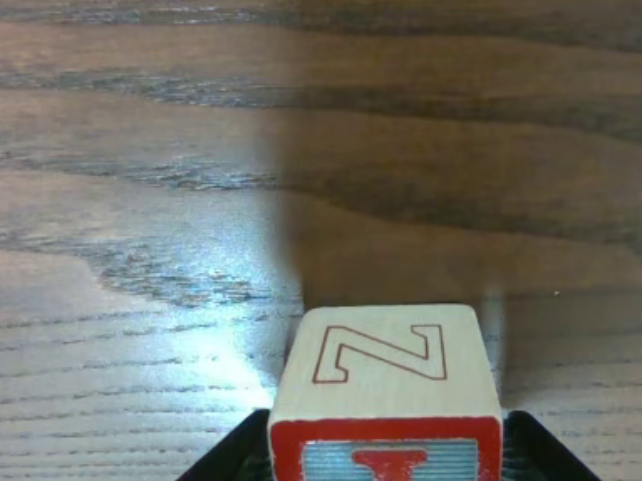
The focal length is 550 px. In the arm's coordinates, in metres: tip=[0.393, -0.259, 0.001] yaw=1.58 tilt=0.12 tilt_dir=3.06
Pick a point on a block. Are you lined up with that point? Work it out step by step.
Block: pixel (384, 429)
Spot straight below the gripper: (380, 438)
Offset right in the image ≈ 0.000 m
Offset up in the image ≈ 0.018 m
Image right, in the arm's axes = (cos(yaw), sin(yaw)) = (cos(1.58), sin(1.58)) = (-0.009, 1.000)
Image up, in the arm's axes = (-sin(yaw), cos(yaw)) = (-1.000, -0.009)
Move = offset right × image right + offset up × image up = 0.000 × (-0.009, 1.000) + 0.018 × (-1.000, -0.009) = (-0.018, 0.000) m
Goal = tip + move = (0.393, -0.259) + (-0.018, 0.000) = (0.375, -0.259) m
Length of the move = √((-0.018)² + 0.000²) = 0.018 m
Lined up (within 0.02 m)? 0.018 < 0.02, so yes
